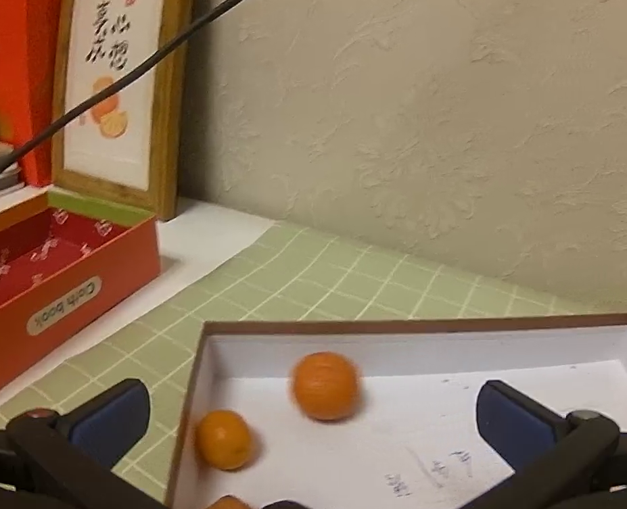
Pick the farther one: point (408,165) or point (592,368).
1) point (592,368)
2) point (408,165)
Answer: 2
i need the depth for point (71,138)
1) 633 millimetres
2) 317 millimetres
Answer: 1
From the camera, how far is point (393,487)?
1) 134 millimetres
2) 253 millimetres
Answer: 2
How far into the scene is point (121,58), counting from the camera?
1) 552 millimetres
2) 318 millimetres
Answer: 1
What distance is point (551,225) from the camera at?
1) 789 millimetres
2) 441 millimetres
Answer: 2
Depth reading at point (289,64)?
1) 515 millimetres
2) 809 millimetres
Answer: 1
